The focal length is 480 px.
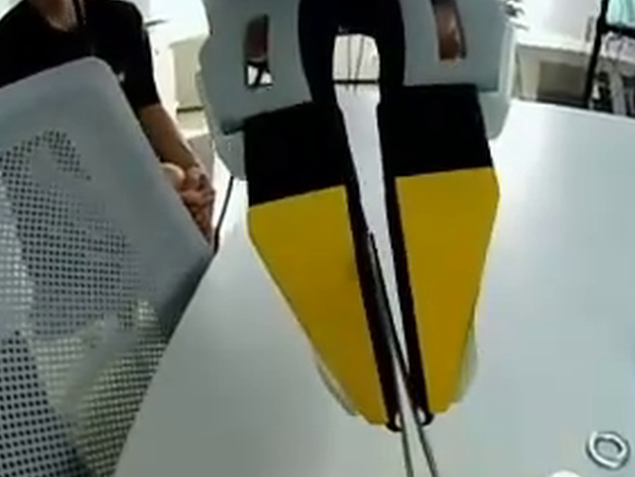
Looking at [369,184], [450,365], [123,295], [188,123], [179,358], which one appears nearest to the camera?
[450,365]

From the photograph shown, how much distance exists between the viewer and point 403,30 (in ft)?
0.341

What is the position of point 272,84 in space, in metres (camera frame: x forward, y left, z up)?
(0.105, 0.012, 0.035)

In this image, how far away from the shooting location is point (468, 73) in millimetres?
98

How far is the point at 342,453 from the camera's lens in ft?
0.559

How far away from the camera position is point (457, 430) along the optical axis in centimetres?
17.3

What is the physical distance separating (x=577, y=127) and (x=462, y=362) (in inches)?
24.01

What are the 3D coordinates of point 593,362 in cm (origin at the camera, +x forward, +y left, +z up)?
(19.5, -13.1, -5.7)

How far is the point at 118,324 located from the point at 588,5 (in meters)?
4.148

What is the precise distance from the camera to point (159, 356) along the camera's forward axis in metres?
0.257

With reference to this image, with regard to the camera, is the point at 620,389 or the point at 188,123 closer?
the point at 620,389

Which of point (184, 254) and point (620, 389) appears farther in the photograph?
point (184, 254)

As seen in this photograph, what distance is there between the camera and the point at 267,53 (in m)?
0.108

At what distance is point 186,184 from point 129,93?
1.006ft

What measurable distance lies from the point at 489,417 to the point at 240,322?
0.136 metres

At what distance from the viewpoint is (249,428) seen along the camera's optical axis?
0.612ft

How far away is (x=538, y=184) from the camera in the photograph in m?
0.390

